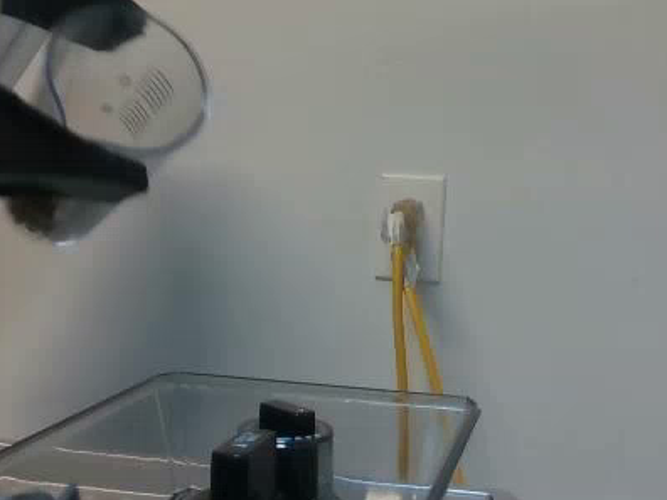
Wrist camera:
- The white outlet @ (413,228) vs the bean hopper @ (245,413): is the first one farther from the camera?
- yep
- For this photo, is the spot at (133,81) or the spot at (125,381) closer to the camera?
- the spot at (133,81)
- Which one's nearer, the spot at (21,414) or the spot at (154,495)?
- the spot at (154,495)
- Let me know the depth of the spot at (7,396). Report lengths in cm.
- 130.2 cm
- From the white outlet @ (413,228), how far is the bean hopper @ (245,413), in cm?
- 75.9 cm
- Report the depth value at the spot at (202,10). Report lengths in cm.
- 118.8 cm
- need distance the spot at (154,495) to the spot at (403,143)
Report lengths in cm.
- 83.2 cm
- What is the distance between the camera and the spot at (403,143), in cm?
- 115.5 cm
